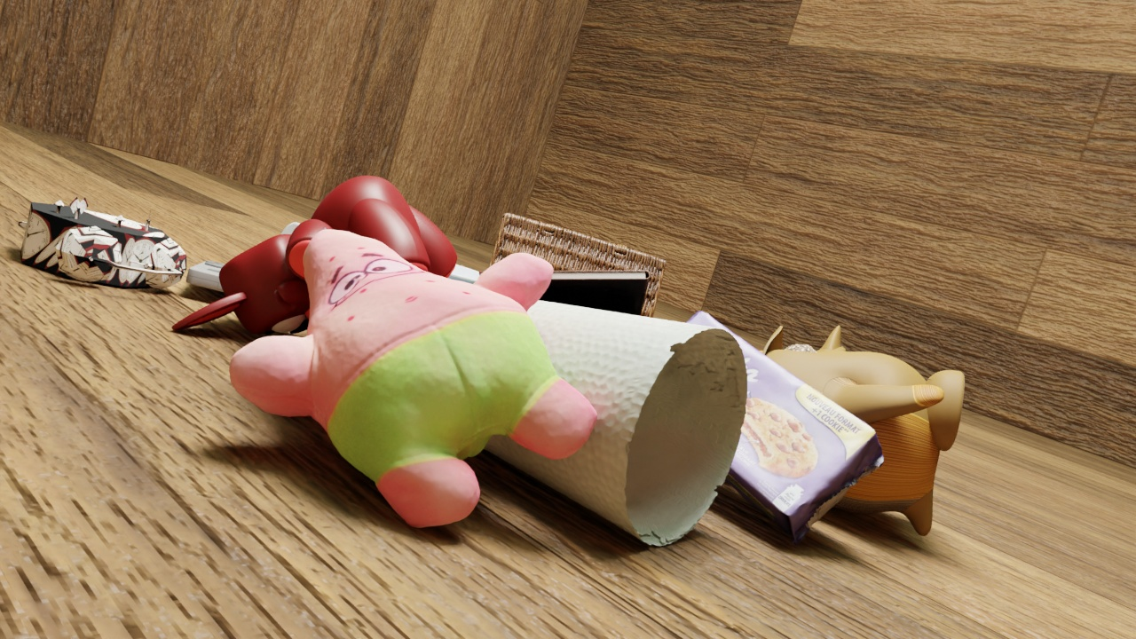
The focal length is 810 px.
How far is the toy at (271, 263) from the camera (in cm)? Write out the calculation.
Endpoints: (172, 330), (442, 231)
Real size ≈ 24.0 cm
Apparent size = √((442 − 172)² + (330 − 231)²) = 288 px
Depth = focal length × real size / apparent size = 810 × 24.0 / 288 = 67.5 cm
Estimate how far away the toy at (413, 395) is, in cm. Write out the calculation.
Endpoints: (233, 386), (576, 388)
Real size ≈ 19.7 cm
Apparent size = √((576 − 233)² + (388 − 386)²) = 343 px
Depth = focal length × real size / apparent size = 810 × 19.7 / 343 = 46.5 cm
